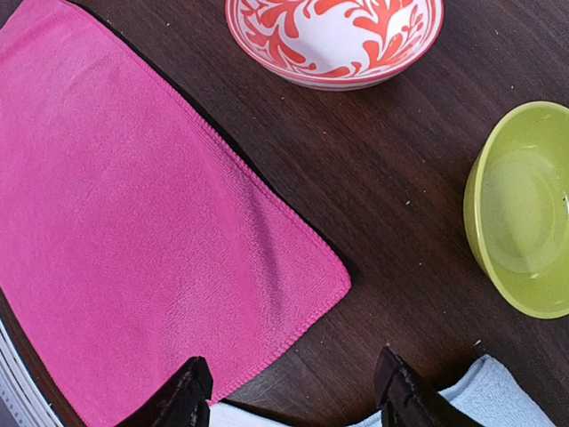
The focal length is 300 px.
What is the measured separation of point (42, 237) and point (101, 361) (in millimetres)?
127

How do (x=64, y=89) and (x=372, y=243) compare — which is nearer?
(x=372, y=243)

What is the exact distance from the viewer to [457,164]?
0.168 meters

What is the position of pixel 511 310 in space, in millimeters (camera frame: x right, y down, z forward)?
(150, 66, 157)

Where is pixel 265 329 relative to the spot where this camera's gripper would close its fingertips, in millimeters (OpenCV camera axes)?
(-16, 19, 86)

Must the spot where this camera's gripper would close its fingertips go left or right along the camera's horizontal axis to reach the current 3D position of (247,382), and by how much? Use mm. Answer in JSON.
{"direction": "left", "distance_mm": 30}

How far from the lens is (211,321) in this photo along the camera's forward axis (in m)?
0.187

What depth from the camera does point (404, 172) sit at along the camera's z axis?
0.568 feet

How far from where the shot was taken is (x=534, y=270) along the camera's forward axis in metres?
0.143

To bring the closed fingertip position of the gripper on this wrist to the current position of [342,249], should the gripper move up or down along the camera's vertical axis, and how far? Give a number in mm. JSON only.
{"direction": "up", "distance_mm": 32}

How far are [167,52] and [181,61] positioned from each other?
0.020 metres

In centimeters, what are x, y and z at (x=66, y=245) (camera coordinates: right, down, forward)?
(-19.2, 2.9, 21.0)

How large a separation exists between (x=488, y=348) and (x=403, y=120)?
6.40 inches

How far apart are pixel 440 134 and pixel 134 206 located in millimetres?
215

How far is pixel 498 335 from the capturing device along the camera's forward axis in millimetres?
157

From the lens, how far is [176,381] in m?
0.074

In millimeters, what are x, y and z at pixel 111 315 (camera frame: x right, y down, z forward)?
(-140, 82, 200)

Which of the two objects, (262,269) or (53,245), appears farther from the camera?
(53,245)

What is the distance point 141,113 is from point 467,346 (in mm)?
284

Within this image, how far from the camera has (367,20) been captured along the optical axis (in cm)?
16.4

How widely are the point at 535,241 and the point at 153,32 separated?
328 mm

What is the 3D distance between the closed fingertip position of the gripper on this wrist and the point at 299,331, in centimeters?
8.5

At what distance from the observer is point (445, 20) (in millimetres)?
171

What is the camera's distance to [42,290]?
0.215 meters

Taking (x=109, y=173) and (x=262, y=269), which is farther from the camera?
(x=109, y=173)
